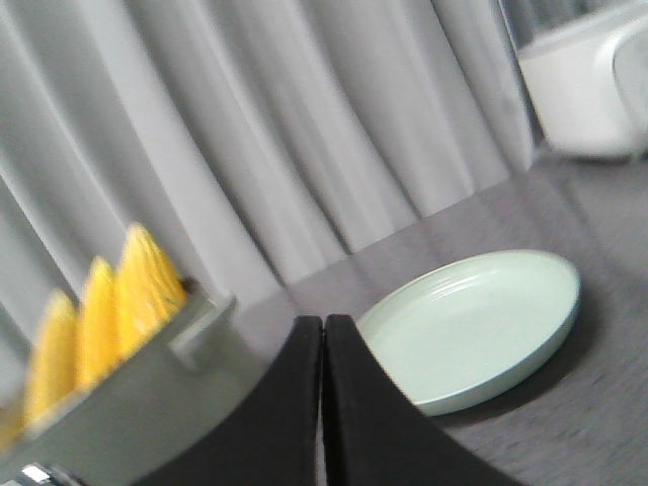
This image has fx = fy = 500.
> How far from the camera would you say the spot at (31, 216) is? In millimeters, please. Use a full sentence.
In camera coordinates, the spot at (31, 216) has a depth of 813 millimeters.
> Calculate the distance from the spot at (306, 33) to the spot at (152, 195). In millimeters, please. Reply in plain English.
Straight-line distance, the spot at (306, 33) to the spot at (152, 195): 355 millimeters.
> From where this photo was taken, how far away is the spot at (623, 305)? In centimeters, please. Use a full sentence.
The distance from the camera to the spot at (623, 305) is 34.7 centimeters.
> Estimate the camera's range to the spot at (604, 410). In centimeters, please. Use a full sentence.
Seen from the camera, the spot at (604, 410) lies at a depth of 27.2 centimeters.
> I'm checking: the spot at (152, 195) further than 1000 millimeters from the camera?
No
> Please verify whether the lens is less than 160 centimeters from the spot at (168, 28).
Yes
